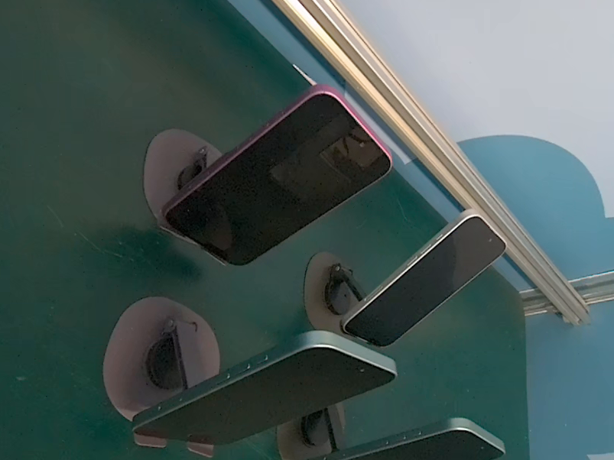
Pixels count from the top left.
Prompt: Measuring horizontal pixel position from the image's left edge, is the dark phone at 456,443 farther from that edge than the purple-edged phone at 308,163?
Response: Yes.

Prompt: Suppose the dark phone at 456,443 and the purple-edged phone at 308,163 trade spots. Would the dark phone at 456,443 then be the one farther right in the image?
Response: No.

